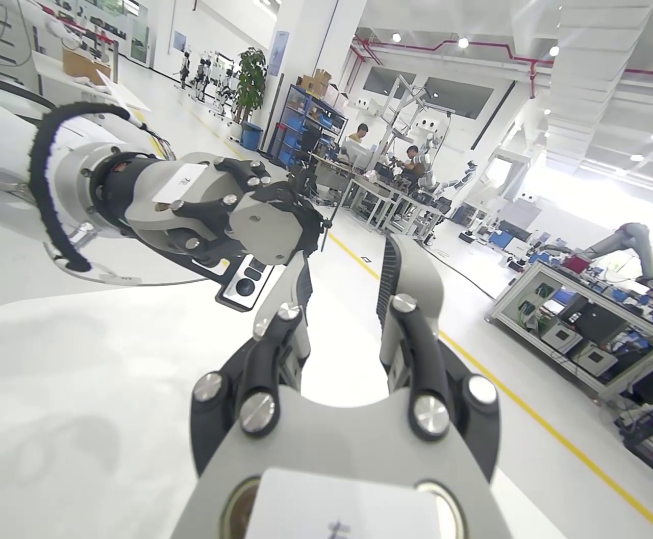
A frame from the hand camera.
Need to know how much deeper the spot at <223, 107> is than the spot at <199, 226>.
515 cm.
For this image, determine the depth of the spot at <459, 145>.
540 cm.
Of the spot at <456, 289> and the spot at <300, 165>, which sits deeper in the scene?
The spot at <300, 165>.
the depth at the spot at <120, 186>?
15 cm.
